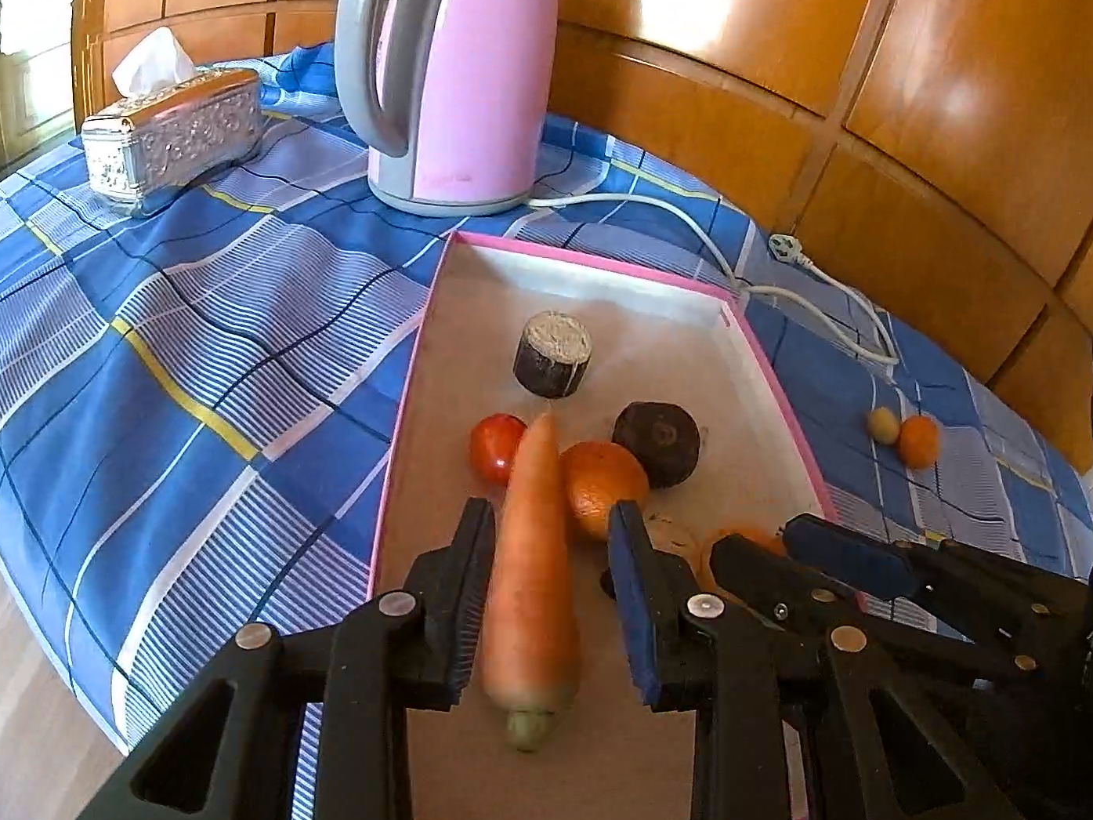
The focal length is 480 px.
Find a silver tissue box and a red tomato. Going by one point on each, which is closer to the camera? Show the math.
Silver tissue box: pixel (171, 141), depth ≈ 27.6 cm
Red tomato: pixel (497, 447), depth ≈ 17.9 cm
Compare the depths: 17.9 < 27.6
Answer: red tomato
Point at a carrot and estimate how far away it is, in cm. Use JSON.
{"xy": [532, 584], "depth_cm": 13.3}
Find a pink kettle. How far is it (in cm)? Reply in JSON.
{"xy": [469, 67], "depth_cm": 26.8}
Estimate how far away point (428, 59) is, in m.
0.26
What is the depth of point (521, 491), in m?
0.16
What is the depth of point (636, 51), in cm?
40.7
